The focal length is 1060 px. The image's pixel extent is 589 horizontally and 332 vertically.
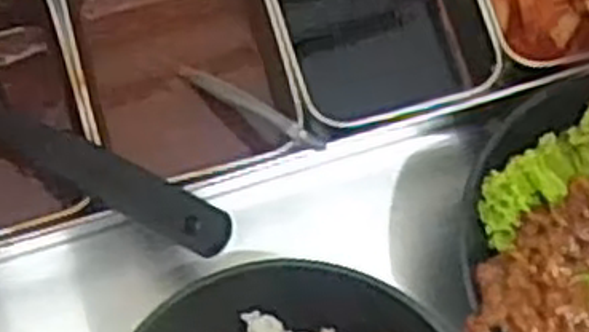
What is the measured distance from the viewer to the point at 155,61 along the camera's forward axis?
1.879 feet

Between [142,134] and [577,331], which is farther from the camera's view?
[142,134]

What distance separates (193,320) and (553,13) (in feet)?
0.866

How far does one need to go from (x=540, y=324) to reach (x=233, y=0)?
235mm

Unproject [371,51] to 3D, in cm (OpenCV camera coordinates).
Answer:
(5.3, -8.0, 74.5)

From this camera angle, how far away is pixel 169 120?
0.575m

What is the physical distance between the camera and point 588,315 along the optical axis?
507 millimetres

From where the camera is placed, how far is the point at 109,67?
0.563 meters

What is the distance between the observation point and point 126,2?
0.568 meters

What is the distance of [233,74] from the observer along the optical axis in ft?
1.892

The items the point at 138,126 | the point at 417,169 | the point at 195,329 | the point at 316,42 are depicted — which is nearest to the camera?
the point at 195,329

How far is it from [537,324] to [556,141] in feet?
0.299

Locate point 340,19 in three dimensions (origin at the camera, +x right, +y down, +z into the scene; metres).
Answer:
(0.032, -0.101, 0.736)

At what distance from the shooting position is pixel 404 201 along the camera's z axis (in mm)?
646

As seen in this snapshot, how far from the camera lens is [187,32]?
578 millimetres

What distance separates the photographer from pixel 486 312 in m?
0.495

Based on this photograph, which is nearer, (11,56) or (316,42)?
(11,56)

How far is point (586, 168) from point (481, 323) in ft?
0.328

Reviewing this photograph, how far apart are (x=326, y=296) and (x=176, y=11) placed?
0.175m

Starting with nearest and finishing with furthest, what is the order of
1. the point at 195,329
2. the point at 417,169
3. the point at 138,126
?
the point at 195,329 < the point at 138,126 < the point at 417,169

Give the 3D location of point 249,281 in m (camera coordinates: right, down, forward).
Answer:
(-0.022, 0.056, 0.515)

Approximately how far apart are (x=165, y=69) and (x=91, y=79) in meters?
0.042
